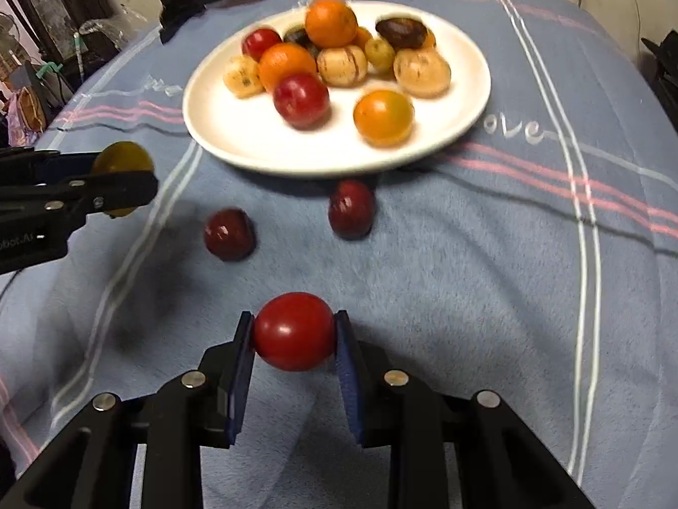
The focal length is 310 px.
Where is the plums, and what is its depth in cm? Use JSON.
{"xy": [230, 234], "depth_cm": 17.5}
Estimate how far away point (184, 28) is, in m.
0.43
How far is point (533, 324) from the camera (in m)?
0.12
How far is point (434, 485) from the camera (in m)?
0.04
